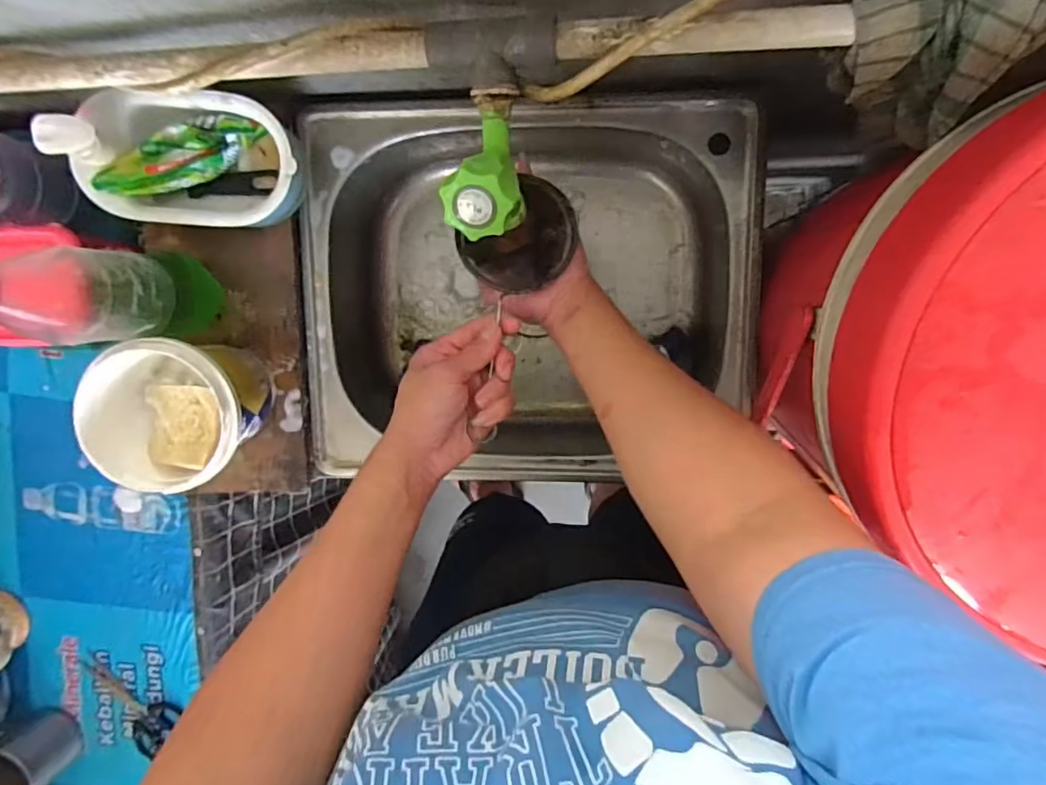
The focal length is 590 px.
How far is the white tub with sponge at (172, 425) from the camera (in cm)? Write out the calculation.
Endpoints: (72, 413), (268, 413)
Physical span ~ 19.1 cm
Apparent span = 268 - 72 = 196 px
Distance = focal length * physical span / apparent span = 590 * 19.1 / 196 = 57.5 cm
